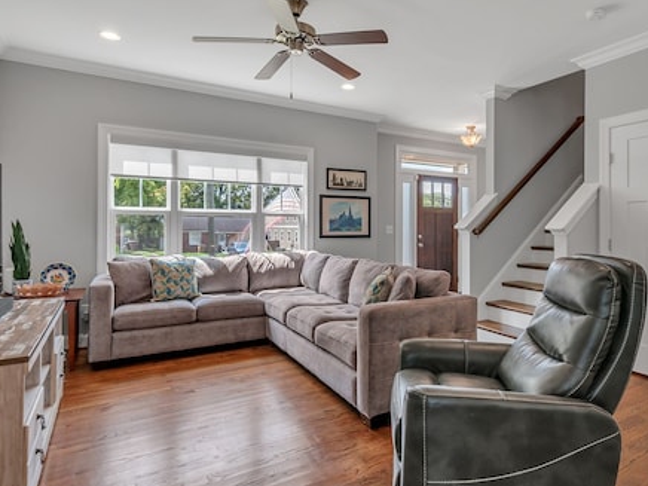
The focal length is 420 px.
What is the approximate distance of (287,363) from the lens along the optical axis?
365 centimetres

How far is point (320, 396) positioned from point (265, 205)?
2.76m

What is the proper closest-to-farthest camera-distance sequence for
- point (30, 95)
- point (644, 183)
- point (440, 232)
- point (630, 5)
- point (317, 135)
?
point (630, 5), point (644, 183), point (30, 95), point (317, 135), point (440, 232)

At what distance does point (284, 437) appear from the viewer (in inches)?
94.1

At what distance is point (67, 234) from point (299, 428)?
307 cm

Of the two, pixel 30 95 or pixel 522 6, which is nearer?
pixel 522 6

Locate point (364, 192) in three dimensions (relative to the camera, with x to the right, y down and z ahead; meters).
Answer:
(0.59, -0.70, 5.65)

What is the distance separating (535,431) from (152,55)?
405 cm

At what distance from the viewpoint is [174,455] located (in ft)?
7.48

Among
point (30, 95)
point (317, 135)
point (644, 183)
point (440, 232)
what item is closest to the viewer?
point (644, 183)

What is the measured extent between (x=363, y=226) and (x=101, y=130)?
310 centimetres

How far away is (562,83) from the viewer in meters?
4.52

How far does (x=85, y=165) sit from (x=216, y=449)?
125 inches

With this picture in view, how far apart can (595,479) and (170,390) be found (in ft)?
8.93

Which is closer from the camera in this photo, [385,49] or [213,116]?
[385,49]

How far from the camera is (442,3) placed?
2.59 meters

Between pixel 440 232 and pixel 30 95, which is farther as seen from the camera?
pixel 440 232

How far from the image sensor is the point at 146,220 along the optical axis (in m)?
4.62

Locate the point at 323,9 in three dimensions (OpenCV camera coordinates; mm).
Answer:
(9, -1572, 2777)

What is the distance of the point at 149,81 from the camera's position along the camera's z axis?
4.44 metres

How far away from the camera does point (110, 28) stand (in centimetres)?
335

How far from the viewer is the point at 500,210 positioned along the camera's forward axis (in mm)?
4205

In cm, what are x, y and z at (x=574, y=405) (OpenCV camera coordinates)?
(84, 54, 131)
